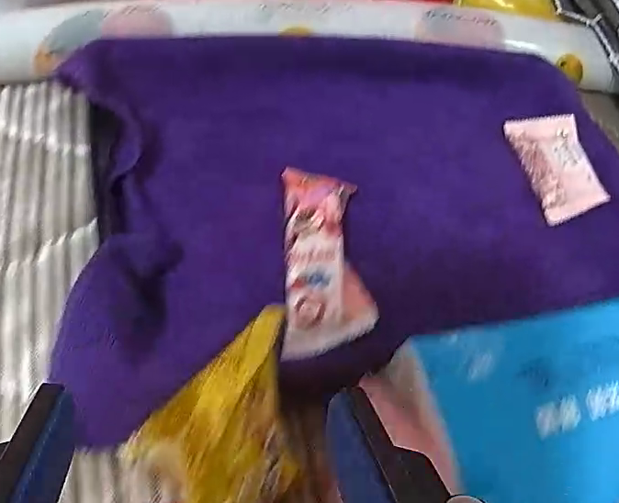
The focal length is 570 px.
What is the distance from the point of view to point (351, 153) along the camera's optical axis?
1.072 feet

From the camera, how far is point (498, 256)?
0.308 meters

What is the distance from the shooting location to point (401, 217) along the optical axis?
1.003 feet

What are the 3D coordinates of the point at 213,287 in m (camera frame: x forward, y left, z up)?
(0.250, 0.043, -0.016)

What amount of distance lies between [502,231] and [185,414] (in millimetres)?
226

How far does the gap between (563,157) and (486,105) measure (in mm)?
71

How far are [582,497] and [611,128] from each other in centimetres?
37.1

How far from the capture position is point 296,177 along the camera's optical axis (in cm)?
29.6

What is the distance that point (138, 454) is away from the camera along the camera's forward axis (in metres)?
0.204

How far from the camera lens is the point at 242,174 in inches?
11.66

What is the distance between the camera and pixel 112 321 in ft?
0.637

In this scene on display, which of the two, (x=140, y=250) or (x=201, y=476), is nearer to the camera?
(x=201, y=476)

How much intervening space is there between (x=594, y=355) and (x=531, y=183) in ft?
0.547

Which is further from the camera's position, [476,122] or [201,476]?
[476,122]

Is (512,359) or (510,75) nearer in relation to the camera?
(512,359)

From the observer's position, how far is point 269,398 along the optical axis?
158 millimetres

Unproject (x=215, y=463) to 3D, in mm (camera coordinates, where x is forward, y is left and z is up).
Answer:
(141, 23, -56)

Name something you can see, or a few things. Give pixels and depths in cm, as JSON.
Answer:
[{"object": "rolled mat", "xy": [194, 18], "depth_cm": 31.0}, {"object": "long pink bar", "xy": [315, 263], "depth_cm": 23.6}, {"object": "yellow packet", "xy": [222, 437], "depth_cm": 14.4}]
